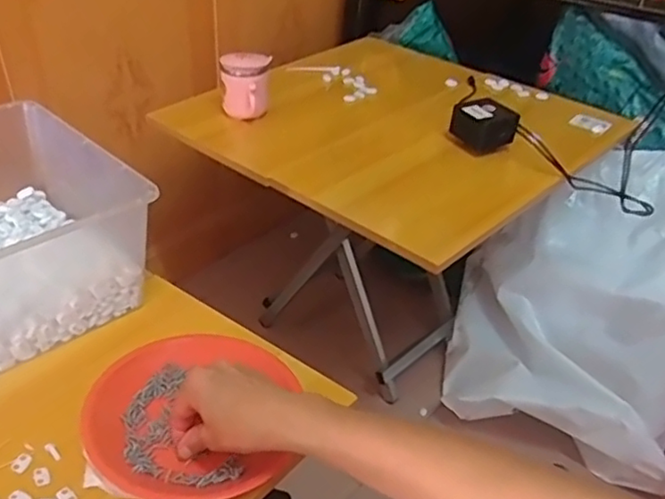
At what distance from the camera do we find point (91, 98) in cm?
111.3

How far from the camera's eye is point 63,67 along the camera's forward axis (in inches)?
41.22

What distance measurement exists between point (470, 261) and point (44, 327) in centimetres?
96.1

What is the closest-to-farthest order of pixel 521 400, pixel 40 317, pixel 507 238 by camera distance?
pixel 40 317 < pixel 521 400 < pixel 507 238

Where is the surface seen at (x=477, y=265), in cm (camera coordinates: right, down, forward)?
(29.5, 4.4, 133.8)

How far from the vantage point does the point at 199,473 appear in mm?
506

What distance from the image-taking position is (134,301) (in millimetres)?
670

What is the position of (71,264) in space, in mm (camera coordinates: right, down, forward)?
(-279, 18, 647)

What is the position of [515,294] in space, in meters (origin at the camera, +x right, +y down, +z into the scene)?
(0.338, 0.094, 1.212)

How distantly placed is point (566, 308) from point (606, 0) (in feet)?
1.682

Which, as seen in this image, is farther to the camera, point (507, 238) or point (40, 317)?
point (507, 238)

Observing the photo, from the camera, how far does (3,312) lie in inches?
23.86

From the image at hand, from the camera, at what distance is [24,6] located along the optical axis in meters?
0.954

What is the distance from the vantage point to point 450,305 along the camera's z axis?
1.339 metres

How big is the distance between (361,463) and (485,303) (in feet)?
2.943

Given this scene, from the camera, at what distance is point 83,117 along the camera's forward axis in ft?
3.656

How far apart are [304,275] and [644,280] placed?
604 mm

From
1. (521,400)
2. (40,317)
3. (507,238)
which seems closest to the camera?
(40,317)

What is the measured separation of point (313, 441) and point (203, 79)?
3.268 feet

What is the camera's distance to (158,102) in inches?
48.12

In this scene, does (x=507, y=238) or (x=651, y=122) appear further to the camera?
(x=507, y=238)

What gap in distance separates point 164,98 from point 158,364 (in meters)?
0.762
